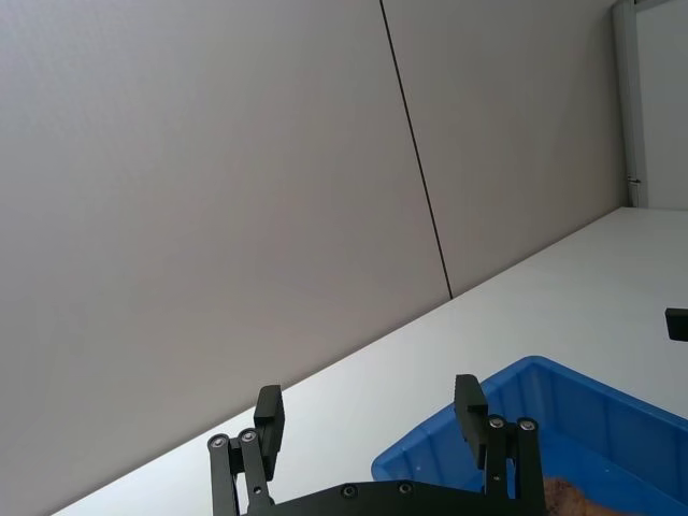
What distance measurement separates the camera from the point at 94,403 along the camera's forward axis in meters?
0.45

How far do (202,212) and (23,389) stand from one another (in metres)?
0.25

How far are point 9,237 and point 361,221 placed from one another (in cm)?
38.2

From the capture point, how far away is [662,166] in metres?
0.69

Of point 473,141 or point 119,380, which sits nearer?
point 119,380

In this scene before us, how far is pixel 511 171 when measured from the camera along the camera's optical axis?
66.9 centimetres

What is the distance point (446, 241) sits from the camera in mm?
637

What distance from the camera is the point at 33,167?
0.40 meters

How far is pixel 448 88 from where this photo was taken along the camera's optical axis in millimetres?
595

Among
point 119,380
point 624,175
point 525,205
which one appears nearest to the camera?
point 119,380

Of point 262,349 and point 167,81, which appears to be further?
point 262,349

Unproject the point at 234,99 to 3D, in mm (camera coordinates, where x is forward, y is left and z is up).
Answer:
(476, 125, 172)

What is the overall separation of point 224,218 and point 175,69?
0.17 metres

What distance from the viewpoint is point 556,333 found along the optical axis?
0.50 metres

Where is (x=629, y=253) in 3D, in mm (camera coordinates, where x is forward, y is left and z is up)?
(629, -425, -2)

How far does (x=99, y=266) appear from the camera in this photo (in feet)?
1.43

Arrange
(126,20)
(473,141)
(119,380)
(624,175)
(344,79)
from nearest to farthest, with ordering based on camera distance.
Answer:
(126,20)
(119,380)
(344,79)
(473,141)
(624,175)

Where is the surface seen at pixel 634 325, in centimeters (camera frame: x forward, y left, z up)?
(47.6, -32.8, -8.3)

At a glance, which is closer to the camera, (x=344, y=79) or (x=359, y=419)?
(x=359, y=419)

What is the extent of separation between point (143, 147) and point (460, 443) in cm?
41.3

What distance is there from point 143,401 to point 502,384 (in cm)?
38.3

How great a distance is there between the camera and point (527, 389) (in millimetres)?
358

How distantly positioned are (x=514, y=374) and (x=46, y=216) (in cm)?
45.8
